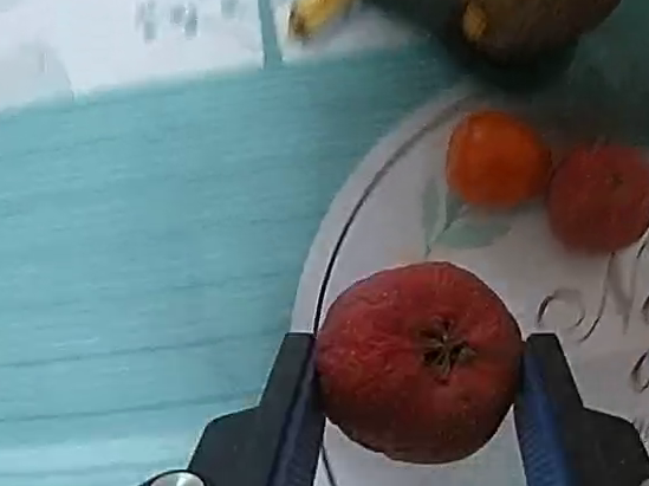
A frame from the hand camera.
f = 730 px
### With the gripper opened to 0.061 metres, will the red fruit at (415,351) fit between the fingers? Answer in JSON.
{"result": true}

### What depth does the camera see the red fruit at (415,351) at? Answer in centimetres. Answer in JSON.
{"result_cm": 10.5}

